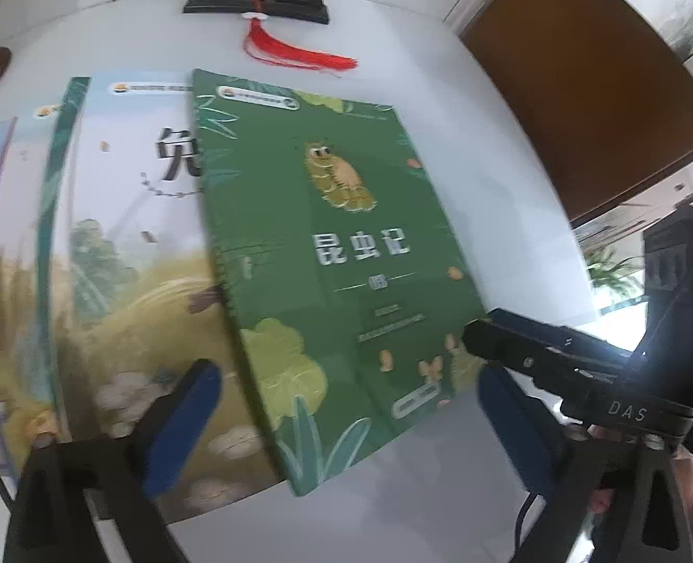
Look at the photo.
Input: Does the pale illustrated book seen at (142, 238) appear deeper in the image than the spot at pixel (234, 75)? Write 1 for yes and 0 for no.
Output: 0
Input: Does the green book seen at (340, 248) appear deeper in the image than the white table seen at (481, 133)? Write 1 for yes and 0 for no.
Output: 0
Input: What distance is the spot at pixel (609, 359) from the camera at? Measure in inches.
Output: ~5.7 in
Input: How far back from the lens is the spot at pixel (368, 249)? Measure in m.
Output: ~0.178 m
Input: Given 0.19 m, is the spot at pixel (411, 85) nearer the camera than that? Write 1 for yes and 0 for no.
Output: 0
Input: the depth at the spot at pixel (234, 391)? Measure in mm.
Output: ~117 mm
